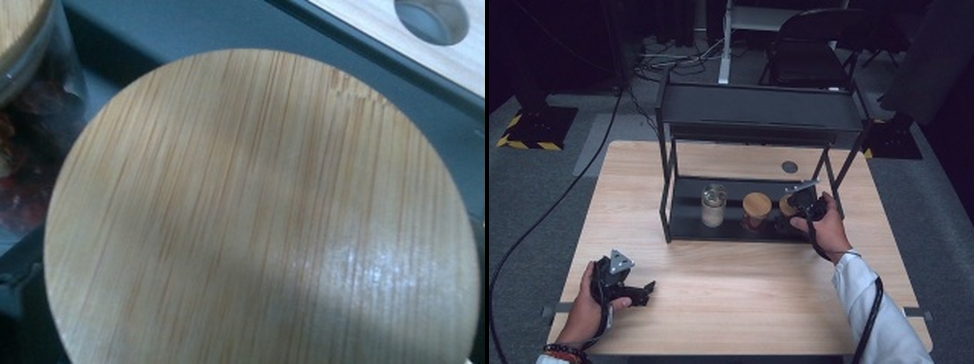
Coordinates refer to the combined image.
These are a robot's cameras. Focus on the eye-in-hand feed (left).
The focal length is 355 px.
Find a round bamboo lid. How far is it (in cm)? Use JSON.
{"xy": [263, 220], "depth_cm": 5.4}
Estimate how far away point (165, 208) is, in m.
0.05
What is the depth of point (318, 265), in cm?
5.2
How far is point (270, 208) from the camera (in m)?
0.06
